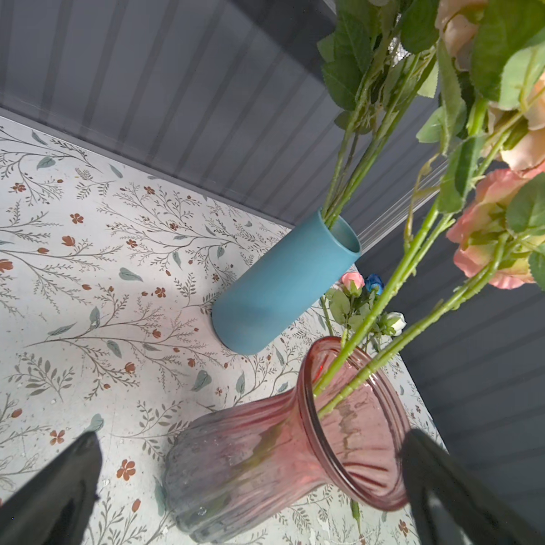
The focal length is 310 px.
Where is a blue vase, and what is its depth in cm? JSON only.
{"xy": [280, 288], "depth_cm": 36.5}
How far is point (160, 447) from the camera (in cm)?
31.7
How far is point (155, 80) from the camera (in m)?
0.476
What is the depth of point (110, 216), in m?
0.444
